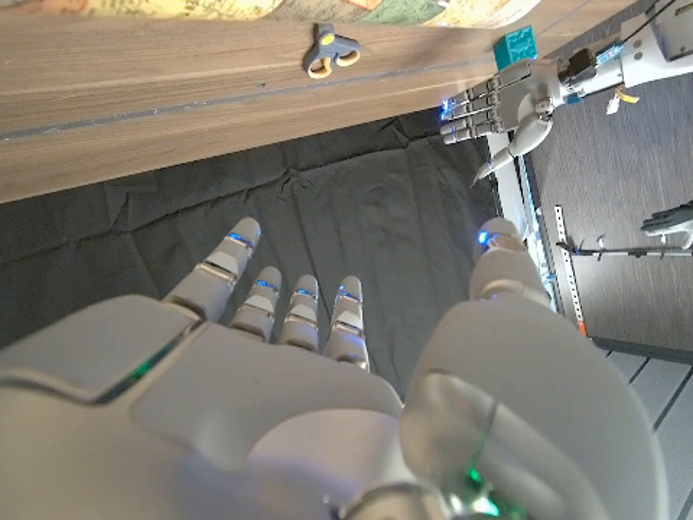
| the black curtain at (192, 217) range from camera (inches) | 31.0 |
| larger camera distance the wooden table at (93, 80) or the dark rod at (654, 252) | dark rod |
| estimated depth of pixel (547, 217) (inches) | 82.9 |
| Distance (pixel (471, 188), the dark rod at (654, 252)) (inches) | 50.5 |
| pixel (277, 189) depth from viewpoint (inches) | 34.5 |
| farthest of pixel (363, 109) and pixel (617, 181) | pixel (617, 181) |
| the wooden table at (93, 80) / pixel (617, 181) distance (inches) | 86.2 |
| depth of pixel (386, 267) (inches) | 41.5 |
